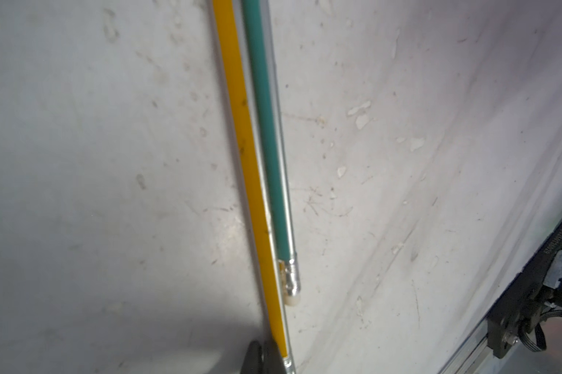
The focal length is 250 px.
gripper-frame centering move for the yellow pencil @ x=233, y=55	left by 0.3 inches, up by 3.7 inches
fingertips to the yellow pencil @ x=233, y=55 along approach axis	0.4 inches
